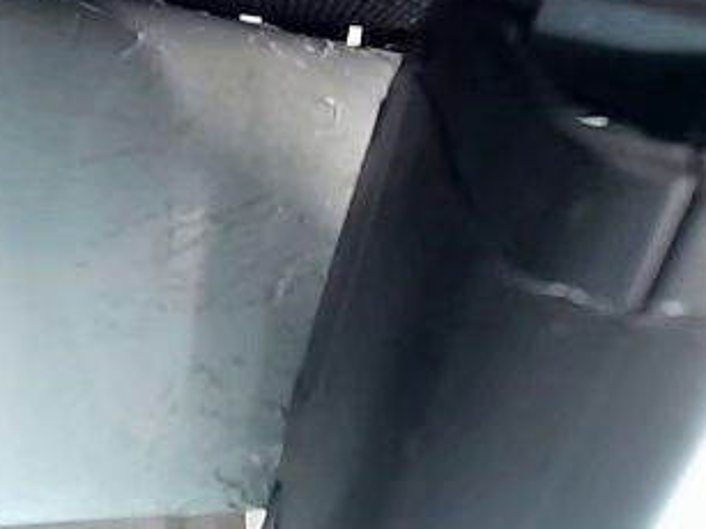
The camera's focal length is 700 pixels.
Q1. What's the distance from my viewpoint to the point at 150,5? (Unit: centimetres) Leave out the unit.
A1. 8.6

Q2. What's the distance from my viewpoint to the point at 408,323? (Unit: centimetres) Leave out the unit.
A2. 6.9

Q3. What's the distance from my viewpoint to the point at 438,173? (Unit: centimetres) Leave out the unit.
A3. 6.3

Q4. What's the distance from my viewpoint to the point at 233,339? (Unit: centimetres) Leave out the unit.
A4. 9.4

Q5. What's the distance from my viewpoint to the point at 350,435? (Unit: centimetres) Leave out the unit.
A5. 7.7

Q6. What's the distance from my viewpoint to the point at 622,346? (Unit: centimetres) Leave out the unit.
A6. 6.3

